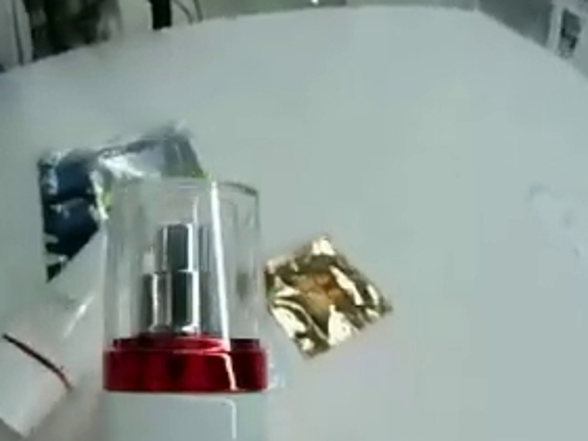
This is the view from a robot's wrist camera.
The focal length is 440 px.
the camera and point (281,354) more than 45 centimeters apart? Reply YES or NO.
NO
